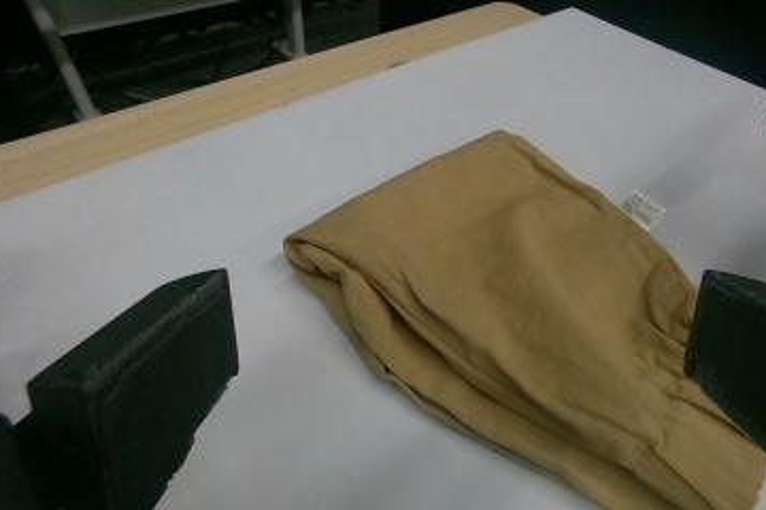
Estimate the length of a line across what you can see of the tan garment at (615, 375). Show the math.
Real span ≈ 21.7 cm
Edges: (365, 193), (761, 481)
Span in the image = sqrt((761 - 365)^2 + (481 - 193)^2) = 490 px
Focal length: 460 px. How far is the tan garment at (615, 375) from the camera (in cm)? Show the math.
Distance = focal length * real span / span in the image = 460 * 21.7 / 490 = 20.4 cm
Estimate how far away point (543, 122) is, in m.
0.379
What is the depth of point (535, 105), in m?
0.396
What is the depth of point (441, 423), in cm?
20.4
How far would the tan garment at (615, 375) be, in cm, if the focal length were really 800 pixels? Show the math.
Distance = focal length * real span / span in the image = 800 * 21.7 / 490 = 35.4 cm
